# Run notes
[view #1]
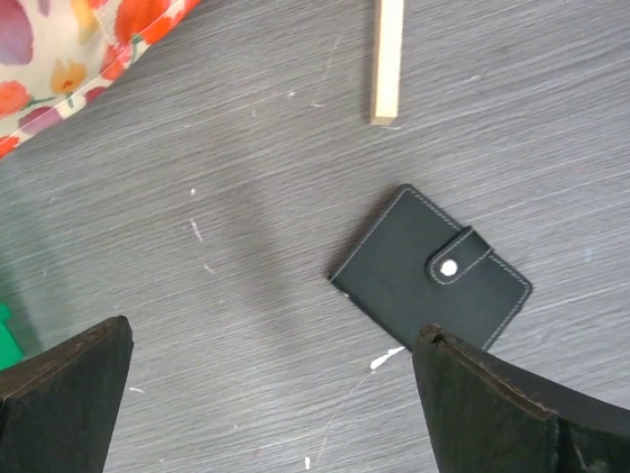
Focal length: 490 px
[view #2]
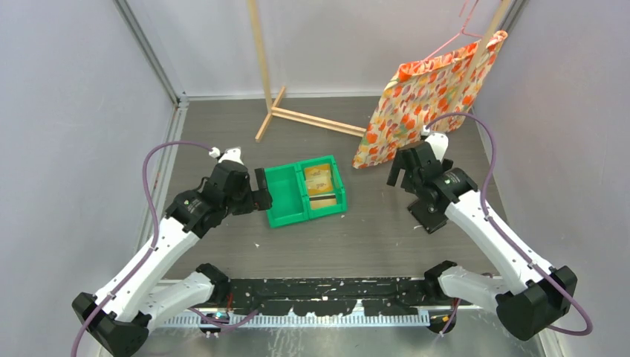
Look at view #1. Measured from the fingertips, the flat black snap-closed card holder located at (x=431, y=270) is 170 mm away.
